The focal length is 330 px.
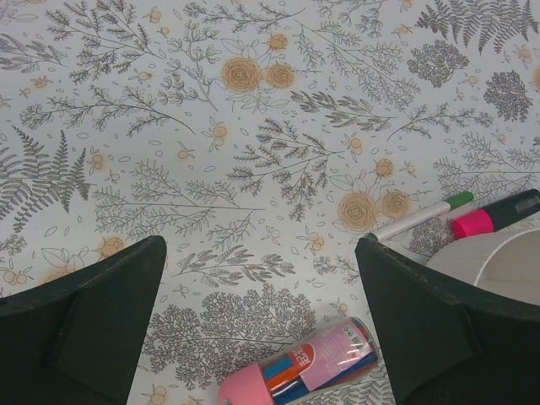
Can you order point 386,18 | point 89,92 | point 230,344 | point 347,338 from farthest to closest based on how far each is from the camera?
point 386,18 > point 89,92 > point 230,344 > point 347,338

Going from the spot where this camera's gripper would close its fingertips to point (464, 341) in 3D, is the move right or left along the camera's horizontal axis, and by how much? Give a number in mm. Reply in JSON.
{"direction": "right", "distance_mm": 45}

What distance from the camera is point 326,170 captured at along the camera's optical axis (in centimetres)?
33.1

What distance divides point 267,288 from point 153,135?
0.181m

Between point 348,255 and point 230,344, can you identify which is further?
point 348,255

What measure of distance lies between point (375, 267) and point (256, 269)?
190mm

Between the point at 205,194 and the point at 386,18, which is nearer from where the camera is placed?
the point at 205,194

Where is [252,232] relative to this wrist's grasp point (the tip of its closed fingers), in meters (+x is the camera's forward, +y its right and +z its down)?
(0.164, -0.009, 0.007)

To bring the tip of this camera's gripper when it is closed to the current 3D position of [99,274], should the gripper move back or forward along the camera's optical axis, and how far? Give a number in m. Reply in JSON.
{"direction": "back", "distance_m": 0.051}

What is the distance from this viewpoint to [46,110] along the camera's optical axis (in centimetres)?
31.0

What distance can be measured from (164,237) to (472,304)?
0.266 m

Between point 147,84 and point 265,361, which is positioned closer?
point 265,361

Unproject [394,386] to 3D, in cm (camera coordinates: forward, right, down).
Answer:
(11.0, 4.4, 6.1)

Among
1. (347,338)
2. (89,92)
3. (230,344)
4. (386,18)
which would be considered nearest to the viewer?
(347,338)

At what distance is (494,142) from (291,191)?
0.236 meters

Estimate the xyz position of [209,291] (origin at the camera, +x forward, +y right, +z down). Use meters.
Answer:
(0.300, -0.049, 0.078)

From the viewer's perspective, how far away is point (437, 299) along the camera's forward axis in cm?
8.2

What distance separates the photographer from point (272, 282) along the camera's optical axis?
1.009 ft

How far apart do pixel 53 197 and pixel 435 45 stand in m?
0.430

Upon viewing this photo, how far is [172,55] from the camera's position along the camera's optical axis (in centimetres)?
33.3

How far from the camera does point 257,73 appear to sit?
0.340 metres

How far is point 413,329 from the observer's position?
9.6cm

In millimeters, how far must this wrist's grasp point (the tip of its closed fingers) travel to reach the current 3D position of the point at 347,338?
163

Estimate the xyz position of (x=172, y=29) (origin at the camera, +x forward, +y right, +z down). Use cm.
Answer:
(33.7, -9.3, -18.1)

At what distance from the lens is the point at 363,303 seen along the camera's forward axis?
0.314m

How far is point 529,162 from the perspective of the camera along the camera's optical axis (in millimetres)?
360

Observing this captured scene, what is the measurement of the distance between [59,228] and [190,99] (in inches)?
6.69
